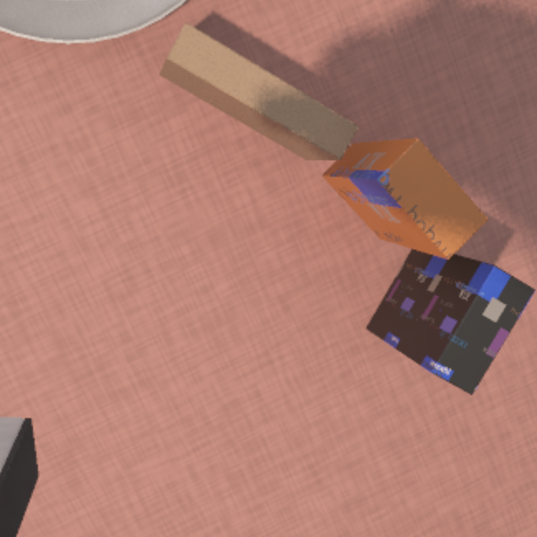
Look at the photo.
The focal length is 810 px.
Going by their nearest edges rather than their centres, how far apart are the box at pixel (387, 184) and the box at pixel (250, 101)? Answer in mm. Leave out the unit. 13
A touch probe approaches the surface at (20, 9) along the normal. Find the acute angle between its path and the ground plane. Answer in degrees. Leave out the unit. 67
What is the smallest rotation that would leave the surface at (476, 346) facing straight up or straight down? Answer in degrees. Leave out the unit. 0
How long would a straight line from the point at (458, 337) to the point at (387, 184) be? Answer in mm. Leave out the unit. 85
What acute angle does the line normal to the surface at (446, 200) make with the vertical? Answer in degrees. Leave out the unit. 0
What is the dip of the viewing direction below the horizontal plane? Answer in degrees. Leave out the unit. 77
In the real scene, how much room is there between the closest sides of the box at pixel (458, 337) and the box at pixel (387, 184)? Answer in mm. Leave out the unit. 18
